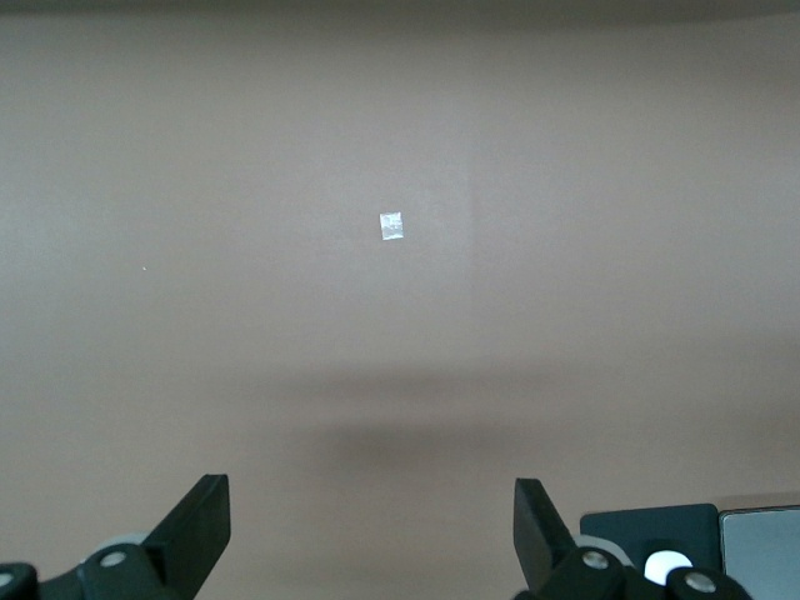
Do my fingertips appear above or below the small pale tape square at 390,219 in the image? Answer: below
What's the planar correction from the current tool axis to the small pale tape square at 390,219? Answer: left 0.6 cm, up 12.6 cm
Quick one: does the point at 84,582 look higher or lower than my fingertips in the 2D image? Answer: lower
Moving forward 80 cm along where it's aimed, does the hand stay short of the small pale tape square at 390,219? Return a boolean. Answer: false
